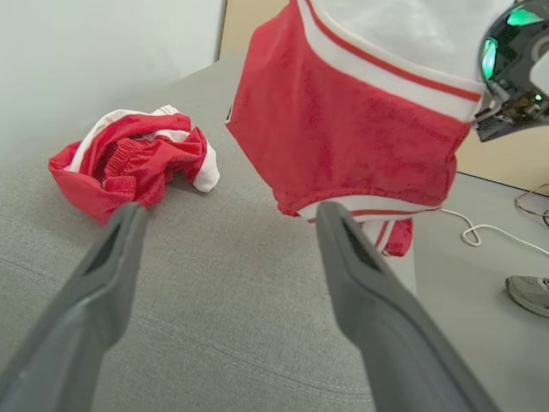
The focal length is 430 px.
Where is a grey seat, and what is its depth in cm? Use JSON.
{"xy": [202, 337], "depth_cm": 37.9}
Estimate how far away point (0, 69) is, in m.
0.75
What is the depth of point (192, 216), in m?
0.47
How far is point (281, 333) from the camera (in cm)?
38.0
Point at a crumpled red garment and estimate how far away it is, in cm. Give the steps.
Pixel: (133, 164)
Edge pixels: (57, 183), (206, 137)
Size in pixels = sqrt((206 - 57)^2 + (183 - 137)^2) = 156 px
True size: about 17.3 cm
Depth = focal length * true size / size in pixels = 430 * 17.3 / 156 = 47.7 cm
